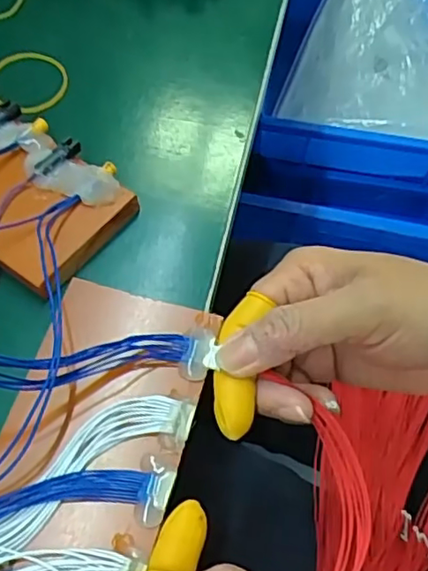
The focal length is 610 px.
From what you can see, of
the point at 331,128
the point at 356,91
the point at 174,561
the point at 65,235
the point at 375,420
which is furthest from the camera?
the point at 356,91

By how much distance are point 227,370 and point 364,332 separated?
0.06 meters

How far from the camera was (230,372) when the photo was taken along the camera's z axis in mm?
256

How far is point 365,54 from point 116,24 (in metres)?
0.43

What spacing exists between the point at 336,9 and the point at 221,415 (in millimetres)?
690

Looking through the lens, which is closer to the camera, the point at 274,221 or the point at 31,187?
the point at 31,187

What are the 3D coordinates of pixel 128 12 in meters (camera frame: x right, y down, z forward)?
(-0.057, -0.182, 0.417)

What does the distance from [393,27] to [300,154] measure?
204 mm

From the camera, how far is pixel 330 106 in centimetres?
74.4

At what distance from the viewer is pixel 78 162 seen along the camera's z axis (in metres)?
0.32

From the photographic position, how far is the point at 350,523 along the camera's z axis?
0.842ft

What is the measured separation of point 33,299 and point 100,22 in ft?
0.71

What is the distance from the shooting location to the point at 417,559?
1.085 ft

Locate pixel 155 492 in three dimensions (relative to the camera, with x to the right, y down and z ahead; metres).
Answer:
(-0.022, 0.080, 0.231)

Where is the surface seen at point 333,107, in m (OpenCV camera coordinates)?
(0.143, -0.214, 0.746)

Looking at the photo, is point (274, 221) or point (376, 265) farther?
point (274, 221)

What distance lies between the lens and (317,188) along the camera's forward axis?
30.44 inches

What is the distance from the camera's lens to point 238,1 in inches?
16.39

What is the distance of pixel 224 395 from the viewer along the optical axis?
25.4cm

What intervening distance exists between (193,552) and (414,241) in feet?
1.79

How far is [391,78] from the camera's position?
764mm

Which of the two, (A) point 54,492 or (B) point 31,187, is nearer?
(A) point 54,492

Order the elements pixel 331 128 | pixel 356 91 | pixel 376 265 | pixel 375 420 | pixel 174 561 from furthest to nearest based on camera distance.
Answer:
pixel 356 91 > pixel 331 128 > pixel 375 420 > pixel 376 265 > pixel 174 561
